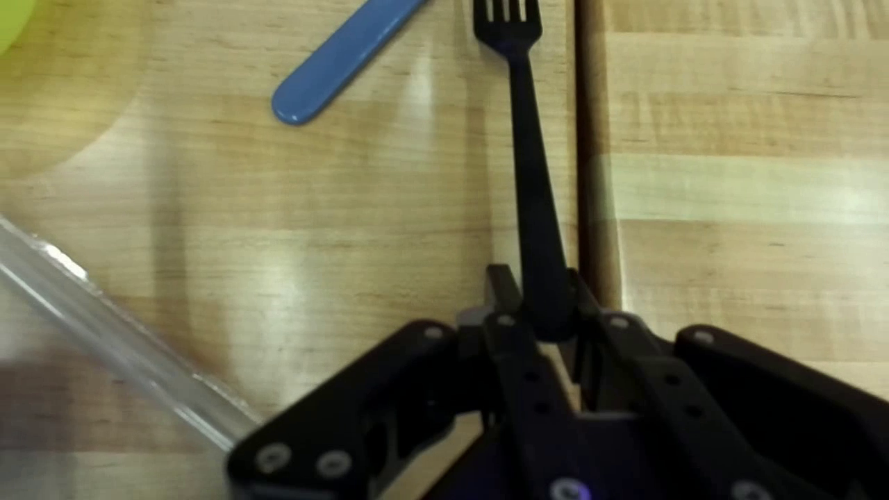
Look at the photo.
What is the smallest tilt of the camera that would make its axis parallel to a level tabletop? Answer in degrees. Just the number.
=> 80
